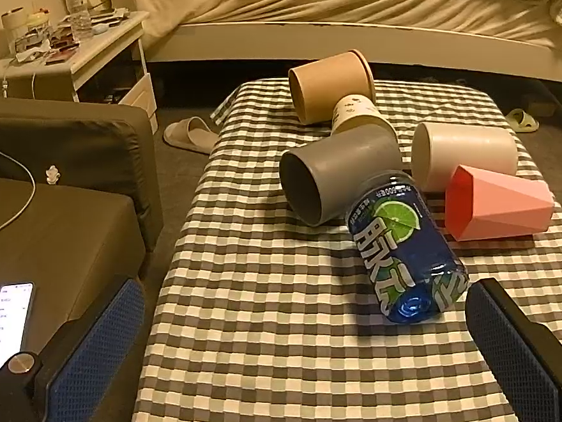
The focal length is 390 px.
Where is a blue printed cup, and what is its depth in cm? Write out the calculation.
Location: (403, 252)
Opposite edges: (366, 273), (439, 231)
Size in pixels = sqrt((439 - 366)**2 + (273 - 231)**2) = 84 px
True size ~ 6.0 cm
Distance = focal length * true size / size in pixels = 390 * 6.0 / 84 = 27.9 cm
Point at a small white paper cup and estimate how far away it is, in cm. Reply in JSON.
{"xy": [357, 112], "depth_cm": 39.1}
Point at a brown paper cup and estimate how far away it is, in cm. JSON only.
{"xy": [327, 86], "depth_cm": 45.5}
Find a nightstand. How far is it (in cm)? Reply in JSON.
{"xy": [75, 57], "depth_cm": 85.1}
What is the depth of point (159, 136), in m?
1.40
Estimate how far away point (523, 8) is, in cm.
116.2
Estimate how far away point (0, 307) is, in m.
0.46
